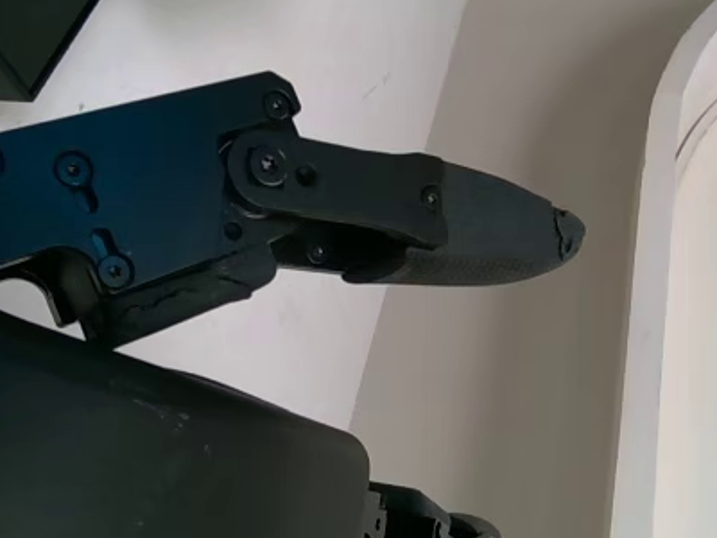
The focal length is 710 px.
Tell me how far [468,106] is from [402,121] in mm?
601

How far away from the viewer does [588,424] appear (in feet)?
3.488

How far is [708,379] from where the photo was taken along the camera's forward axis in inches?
38.54

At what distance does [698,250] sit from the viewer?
1082 mm

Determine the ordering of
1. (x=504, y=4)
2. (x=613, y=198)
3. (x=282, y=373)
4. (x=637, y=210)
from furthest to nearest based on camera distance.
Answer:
(x=504, y=4) > (x=613, y=198) > (x=637, y=210) > (x=282, y=373)

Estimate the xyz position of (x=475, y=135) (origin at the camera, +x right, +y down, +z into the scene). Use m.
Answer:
(0.219, -0.251, 1.332)

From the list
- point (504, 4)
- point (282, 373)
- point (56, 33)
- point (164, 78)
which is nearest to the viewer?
point (56, 33)

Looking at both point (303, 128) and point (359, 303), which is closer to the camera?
point (303, 128)

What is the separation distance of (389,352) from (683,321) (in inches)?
16.74

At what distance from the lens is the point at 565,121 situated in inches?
51.39

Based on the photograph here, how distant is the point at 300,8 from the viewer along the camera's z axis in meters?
0.498

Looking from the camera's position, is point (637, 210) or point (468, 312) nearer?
point (637, 210)

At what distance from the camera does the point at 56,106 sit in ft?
0.920

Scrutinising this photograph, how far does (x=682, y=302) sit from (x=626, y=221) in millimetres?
198

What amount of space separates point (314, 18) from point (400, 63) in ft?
0.831

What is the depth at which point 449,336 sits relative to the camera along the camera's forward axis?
1151 mm

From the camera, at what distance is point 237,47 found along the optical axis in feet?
1.372

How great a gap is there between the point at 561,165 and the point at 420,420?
0.526 metres

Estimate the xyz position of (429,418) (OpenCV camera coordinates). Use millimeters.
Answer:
(108, 229, 1092)

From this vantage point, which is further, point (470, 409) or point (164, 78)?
point (470, 409)

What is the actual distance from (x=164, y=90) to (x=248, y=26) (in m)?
0.099

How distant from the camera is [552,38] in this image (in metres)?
1.387

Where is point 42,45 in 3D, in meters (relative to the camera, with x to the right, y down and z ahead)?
(-0.101, -0.071, 0.218)
